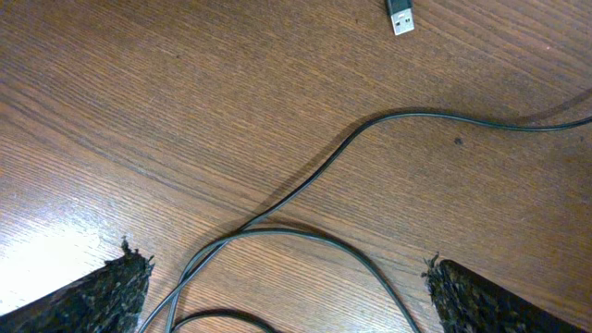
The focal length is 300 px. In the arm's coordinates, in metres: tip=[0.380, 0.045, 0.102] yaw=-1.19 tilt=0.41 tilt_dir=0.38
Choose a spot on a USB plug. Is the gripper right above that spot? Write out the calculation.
USB plug: pixel (405, 27)
Where the gripper would land: (295, 209)
Offset right in the image ≈ 0.071 m
Offset up in the image ≈ 0.121 m
Image right, in the arm's axes = (cos(yaw), sin(yaw)) = (cos(-1.19), sin(-1.19)) = (0.372, -0.928)
Image up, in the arm's axes = (-sin(yaw), cos(yaw)) = (0.928, 0.372)
Move = offset right · image right + offset up · image up = 0.071 · (0.372, -0.928) + 0.121 · (0.928, 0.372) = (0.139, -0.021) m
Target = tip + move = (0.380, 0.045) + (0.139, -0.021) = (0.519, 0.024) m
Distance to move = √(0.139² + (-0.021)²) = 0.141 m
Lined up (within 0.02 m)? 0.141 ≥ 0.02, so no
